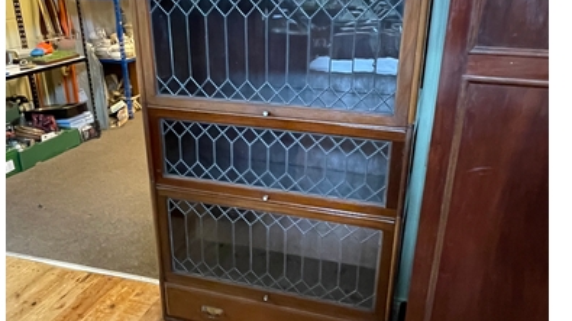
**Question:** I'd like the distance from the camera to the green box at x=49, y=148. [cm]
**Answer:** 384

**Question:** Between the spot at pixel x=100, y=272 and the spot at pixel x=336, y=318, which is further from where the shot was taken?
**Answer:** spot at pixel x=100, y=272

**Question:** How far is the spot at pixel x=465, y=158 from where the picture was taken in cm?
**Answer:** 171

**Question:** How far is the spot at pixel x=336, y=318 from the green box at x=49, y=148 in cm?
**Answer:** 235

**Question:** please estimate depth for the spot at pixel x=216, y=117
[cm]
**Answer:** 203

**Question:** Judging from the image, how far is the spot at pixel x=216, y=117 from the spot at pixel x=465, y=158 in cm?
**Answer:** 75

